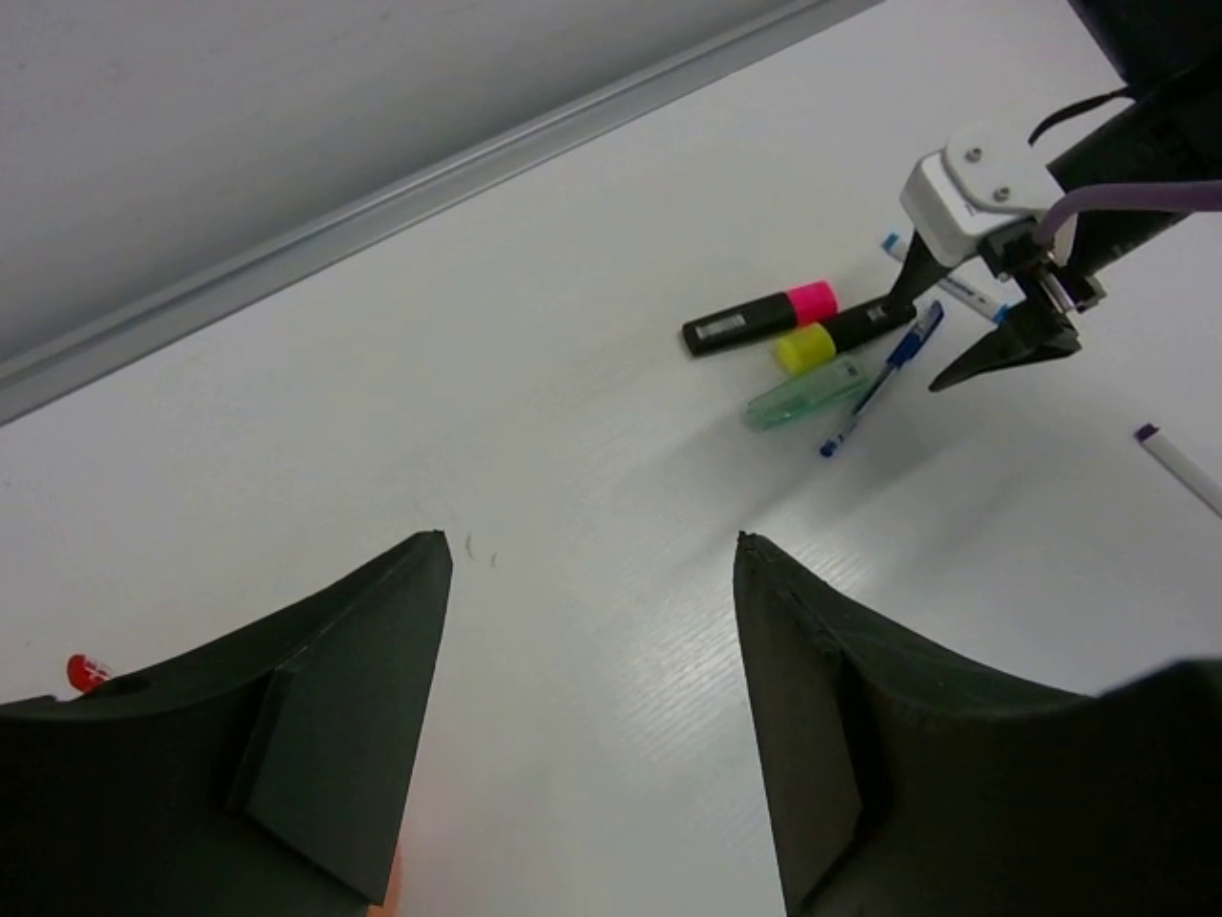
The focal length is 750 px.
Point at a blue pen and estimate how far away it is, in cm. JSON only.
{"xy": [923, 329], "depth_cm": 50.9}
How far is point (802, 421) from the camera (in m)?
0.478
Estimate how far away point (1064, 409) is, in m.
0.497
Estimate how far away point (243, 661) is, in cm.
8.4
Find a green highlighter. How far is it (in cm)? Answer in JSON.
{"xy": [816, 390], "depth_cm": 47.3}
